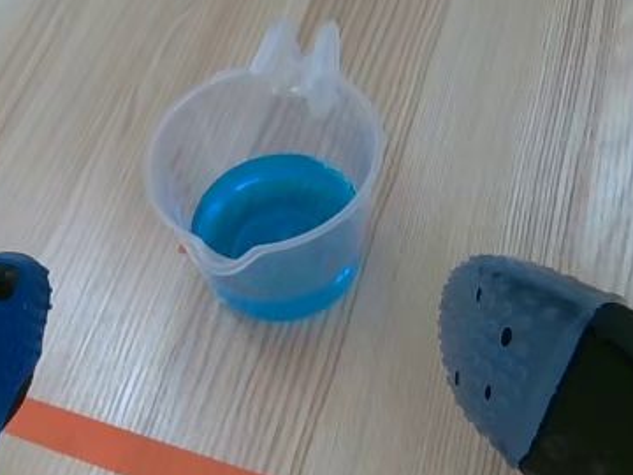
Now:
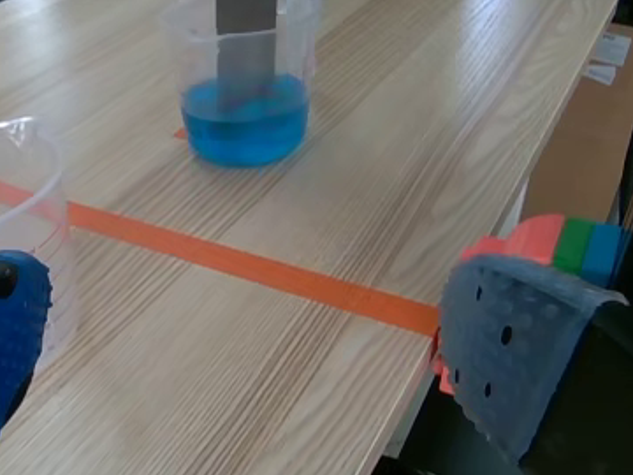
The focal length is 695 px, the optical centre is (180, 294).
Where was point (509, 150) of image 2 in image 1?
out of view
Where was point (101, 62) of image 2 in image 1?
[38, 85]
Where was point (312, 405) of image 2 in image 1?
out of view
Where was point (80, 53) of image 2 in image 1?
[4, 68]
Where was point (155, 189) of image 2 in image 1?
[191, 375]
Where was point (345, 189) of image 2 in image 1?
[436, 342]
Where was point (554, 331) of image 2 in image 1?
on the gripper
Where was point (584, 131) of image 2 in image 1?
out of view
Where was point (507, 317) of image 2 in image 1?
on the gripper
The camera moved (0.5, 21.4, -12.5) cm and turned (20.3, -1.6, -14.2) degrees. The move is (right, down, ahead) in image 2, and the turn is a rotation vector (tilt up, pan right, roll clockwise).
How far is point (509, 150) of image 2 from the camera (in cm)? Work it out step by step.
Match in image 1: out of view, so can't triangulate
Estimated depth ≈ 41.5 cm
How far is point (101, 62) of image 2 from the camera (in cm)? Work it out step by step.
Match in image 1: (38, 85)
Lens distortion: small
Corrected for the turn = (38, 85) rotated by (-20.3, 1.6, 14.2) degrees = (87, 311)
Shift in y = 311 - 62 = 249 px
Pixels from centre = 311 - 294 = 17 px
Depth = (focal length * move down - pixels from centre * move ahead) / shift = (695 * 21.4 - 17 * (-12.5)) / 249 = (14873 - (-212.5)) / 249 = 15085.5 / 249 = 60.6 cm
